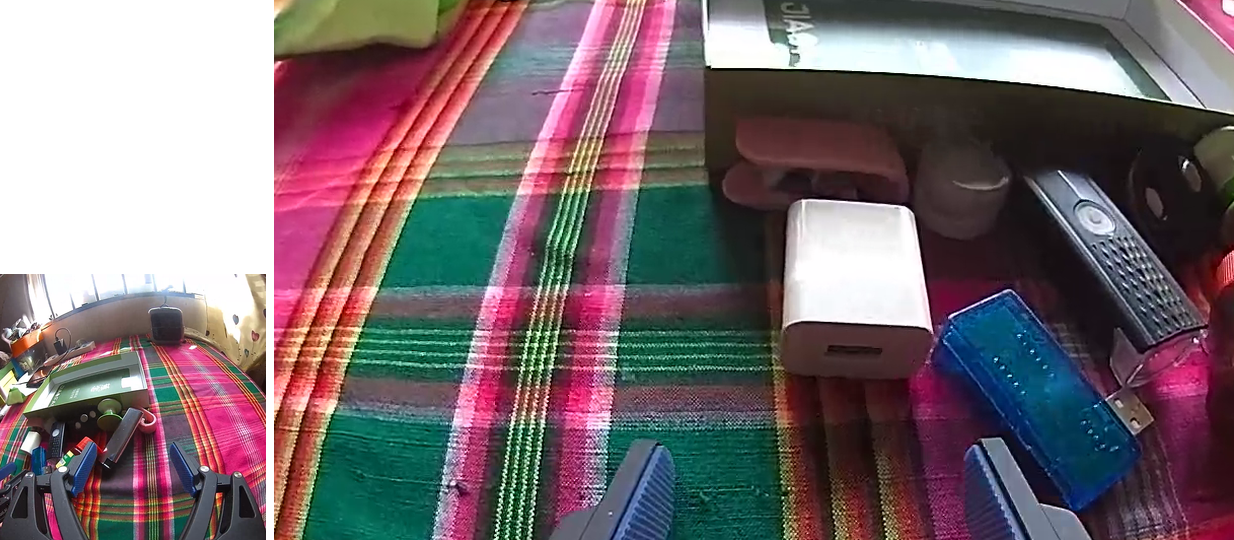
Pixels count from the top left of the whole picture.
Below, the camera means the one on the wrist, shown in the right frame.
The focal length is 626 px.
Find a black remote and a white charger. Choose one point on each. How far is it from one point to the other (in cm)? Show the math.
Black remote: at (1111, 262), depth ≈ 14.9 cm
White charger: at (855, 286), depth ≈ 13.7 cm
Gap across the image ≈ 6.8 cm
Depth gap = 14.9 - 13.7 = 1.2 cm
Distance = √(gap across the image² + depth gap²) = √(6.8² + 1.2²) = 6.9 cm
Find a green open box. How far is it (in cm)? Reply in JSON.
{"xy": [970, 49], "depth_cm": 25.3}
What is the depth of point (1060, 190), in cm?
16.5
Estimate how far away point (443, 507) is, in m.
0.113
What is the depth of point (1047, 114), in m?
0.179
